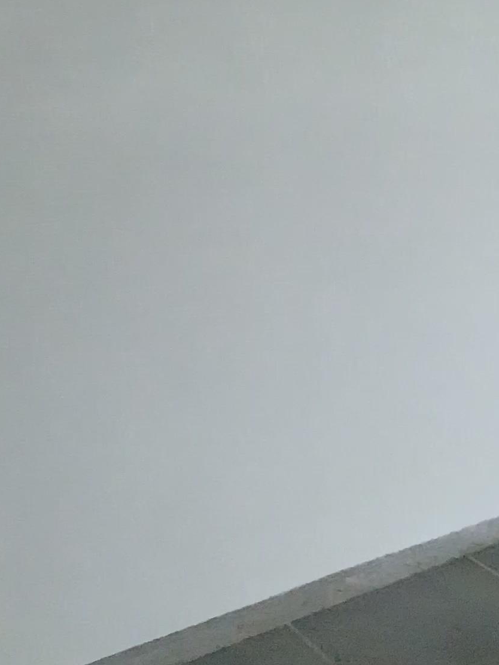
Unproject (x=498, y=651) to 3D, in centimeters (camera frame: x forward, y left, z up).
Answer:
(257, -65, -84)

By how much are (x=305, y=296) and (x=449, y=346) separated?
58cm

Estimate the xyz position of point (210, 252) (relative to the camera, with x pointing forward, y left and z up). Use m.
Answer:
(2.29, 0.09, 0.19)

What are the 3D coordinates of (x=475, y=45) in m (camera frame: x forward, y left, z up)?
(2.57, -0.62, 0.79)

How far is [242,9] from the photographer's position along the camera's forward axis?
2149 millimetres

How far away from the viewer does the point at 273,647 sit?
2.59 meters

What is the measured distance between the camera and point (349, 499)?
278 centimetres

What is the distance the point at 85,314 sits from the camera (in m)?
2.15

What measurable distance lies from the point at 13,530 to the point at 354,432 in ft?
3.24

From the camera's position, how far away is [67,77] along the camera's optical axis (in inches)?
77.5

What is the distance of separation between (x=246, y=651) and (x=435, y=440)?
2.74ft

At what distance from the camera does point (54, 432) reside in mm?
2193

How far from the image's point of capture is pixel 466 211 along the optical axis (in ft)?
8.92

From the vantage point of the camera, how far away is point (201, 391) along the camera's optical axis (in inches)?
94.1

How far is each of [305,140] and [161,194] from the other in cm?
42

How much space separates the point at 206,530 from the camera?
8.29ft

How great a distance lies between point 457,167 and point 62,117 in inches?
46.6
